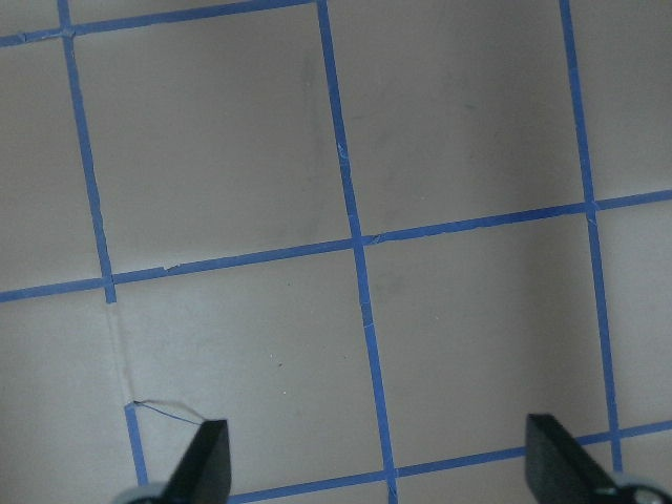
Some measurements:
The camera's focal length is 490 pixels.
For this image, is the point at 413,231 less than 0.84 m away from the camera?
yes
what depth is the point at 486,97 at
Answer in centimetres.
approximately 48 cm
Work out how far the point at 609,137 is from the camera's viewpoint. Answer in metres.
approximately 0.49 m
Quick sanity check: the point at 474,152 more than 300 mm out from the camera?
yes
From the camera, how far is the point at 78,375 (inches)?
approximately 19 in
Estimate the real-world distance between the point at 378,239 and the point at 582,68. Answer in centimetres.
approximately 26 cm
